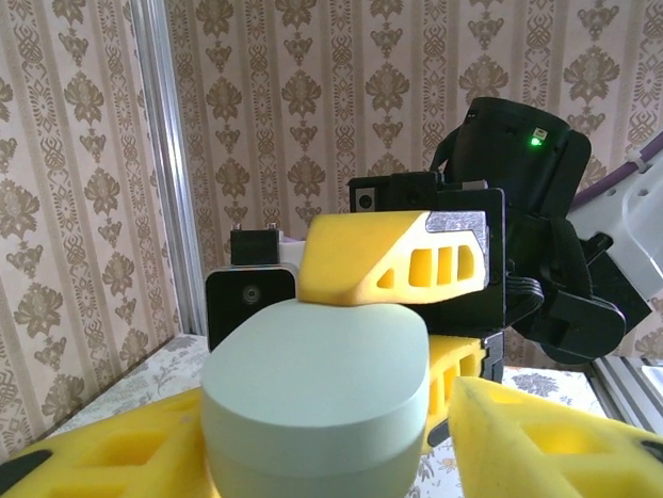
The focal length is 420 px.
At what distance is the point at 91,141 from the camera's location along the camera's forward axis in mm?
617

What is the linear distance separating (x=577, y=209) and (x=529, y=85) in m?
0.402

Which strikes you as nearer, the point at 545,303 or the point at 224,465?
the point at 224,465

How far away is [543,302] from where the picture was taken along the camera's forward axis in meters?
0.226

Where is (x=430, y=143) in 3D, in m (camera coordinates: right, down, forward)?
(0.154, -0.164, 0.645)

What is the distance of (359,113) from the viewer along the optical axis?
2.171 feet

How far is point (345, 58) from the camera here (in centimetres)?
64.5

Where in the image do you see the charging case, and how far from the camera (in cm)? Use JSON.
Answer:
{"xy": [310, 366], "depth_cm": 6.9}

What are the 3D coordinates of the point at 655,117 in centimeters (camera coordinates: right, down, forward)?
(44.2, -17.9, 55.8)

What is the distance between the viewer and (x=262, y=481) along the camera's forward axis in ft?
0.191

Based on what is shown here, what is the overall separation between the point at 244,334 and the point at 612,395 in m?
0.661

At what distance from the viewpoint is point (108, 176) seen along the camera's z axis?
0.652 metres

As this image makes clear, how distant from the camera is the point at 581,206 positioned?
0.876 ft

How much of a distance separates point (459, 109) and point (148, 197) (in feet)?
1.789

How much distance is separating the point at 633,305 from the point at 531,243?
7.2cm

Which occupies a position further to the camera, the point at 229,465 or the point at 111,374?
the point at 111,374

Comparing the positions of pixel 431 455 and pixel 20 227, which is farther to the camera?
pixel 20 227

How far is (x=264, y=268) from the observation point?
186 mm
